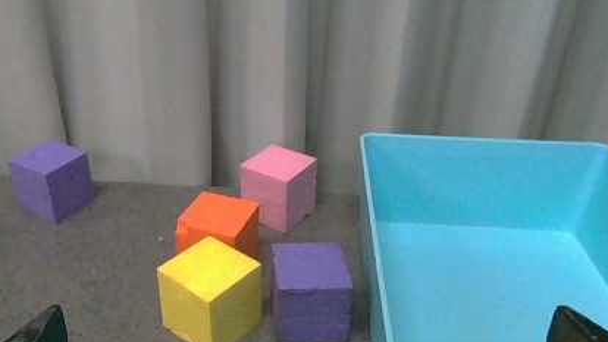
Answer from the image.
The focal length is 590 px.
Input: Would a move to the left bring the gripper in line with the yellow cube? (yes/no)
Output: Yes.
Input: From the tips of the fingers, how far forward along the approach axis is the yellow cube in cm? No need to be exact.
Output: 27cm.
